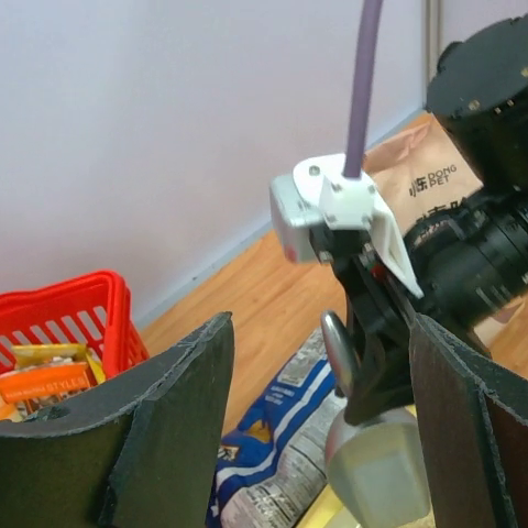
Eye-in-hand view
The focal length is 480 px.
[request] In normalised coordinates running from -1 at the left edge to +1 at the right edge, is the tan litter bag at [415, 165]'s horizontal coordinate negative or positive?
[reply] positive
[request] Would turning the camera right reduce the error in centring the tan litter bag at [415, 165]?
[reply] yes
